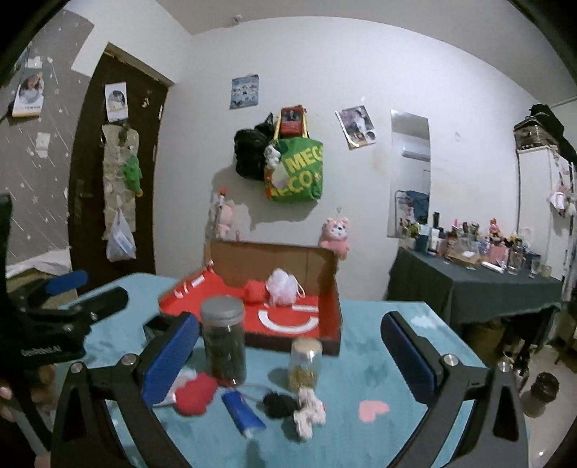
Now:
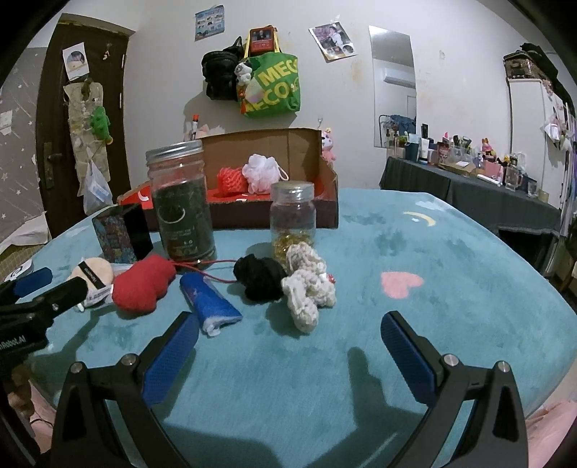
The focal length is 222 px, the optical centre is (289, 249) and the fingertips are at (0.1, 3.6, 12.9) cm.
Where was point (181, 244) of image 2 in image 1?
[224, 371]
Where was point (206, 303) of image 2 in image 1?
[244, 419]
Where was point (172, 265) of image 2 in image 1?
[215, 382]
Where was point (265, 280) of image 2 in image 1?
[282, 411]
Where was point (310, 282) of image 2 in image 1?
[310, 415]
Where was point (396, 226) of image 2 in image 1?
[384, 355]
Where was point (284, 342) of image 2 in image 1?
[291, 445]
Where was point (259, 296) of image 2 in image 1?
[277, 416]
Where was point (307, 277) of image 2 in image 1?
[308, 413]
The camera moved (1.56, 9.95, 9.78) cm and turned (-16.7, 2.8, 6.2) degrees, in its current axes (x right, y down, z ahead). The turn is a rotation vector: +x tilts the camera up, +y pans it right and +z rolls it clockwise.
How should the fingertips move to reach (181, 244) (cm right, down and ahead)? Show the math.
In image 1: (224, 371)
Lens distortion: too large to triangulate
Estimated depth ~ 19.2 cm
Right of the camera ~ -10.1 cm
Down from the camera ~ -0.5 cm
Offset = (right, down, depth) - fingertips = (-10.1, -0.5, 19.2) - (0.1, 3.6, 12.9) = (-10.2, -4.1, 6.3) cm
Would the fingertips close on that exact spot? no
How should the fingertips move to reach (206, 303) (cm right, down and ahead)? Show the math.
In image 1: (244, 419)
Lens distortion: large, but it has little effect on this depth
With the camera's turn undone = (244, 419) rotated by (16.7, -2.8, -6.2) degrees = (253, 338)
Disparity in x = 253 - 206 = 47 px
Pixels from centre = 253 - 289 = -36 px
Depth = (focal length * move right - pixels from centre * move ahead) / disparity = (222 * 1.56 - (-36) * 9.78) / 47 = (346.32 - (-352.08)) / 47 = 698.4 / 47 = 14.9 cm
Right of the camera ~ -6.0 cm
Down from the camera ~ 3.9 cm
Offset = (right, down, depth) - fingertips = (-6.0, 3.9, 14.9) - (0.1, 3.6, 12.9) = (-6.1, 0.3, 2.0) cm
Would the fingertips close on that exact spot? no
